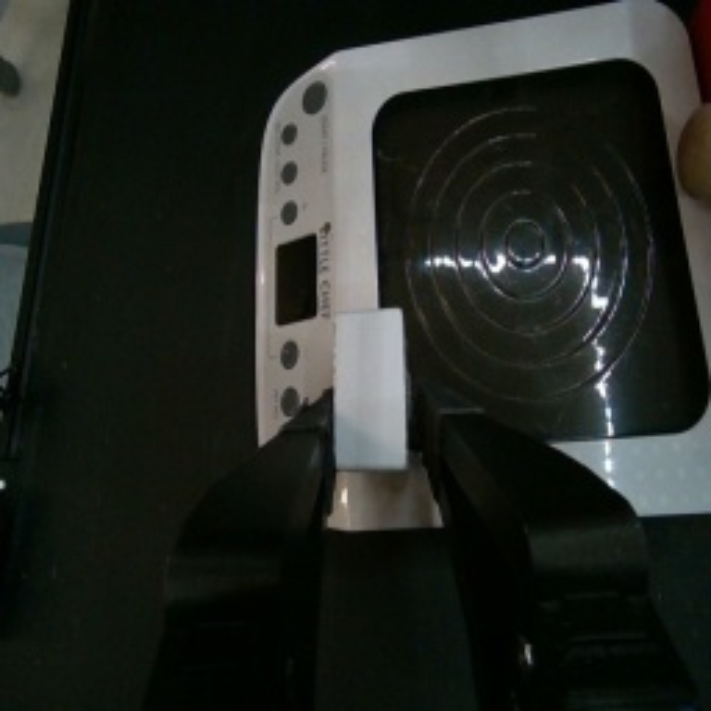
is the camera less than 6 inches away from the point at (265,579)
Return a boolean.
true

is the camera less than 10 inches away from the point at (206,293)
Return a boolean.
true

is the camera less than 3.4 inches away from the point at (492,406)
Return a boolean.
false

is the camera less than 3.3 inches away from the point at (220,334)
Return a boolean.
false

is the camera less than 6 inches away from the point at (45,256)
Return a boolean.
false

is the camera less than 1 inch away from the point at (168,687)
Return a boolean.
false

